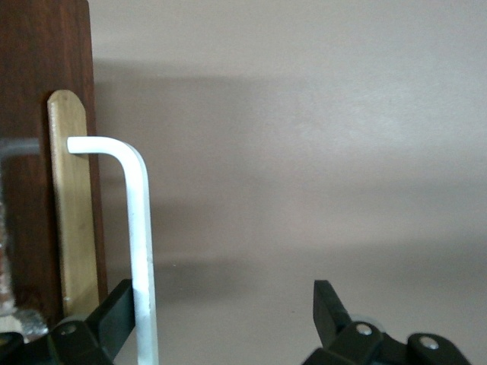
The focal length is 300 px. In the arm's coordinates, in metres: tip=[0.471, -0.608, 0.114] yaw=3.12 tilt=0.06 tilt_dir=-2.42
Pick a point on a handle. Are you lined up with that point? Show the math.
Handle: pixel (131, 160)
Where the gripper would land: (229, 244)
Error right in the picture ≈ -0.041 m
Error up in the picture ≈ 0.075 m
Picture right, in the arm's axes = (cos(yaw), sin(yaw)) = (cos(3.12), sin(3.12)) = (-1.000, 0.022)
Picture up, in the arm's axes = (-sin(yaw), cos(yaw)) = (-0.022, -1.000)
Move = error right × picture right + error up × picture up = -0.041 × (-1.000, 0.022) + 0.075 × (-0.022, -1.000) = (0.039, -0.076) m
New position = tip + move = (0.471, -0.608) + (0.039, -0.076) = (0.510, -0.684) m
Length of the move = √(0.039² + (-0.076)²) = 0.085 m
Lined up (within 0.02 m)? 0.085 ≥ 0.02, so no
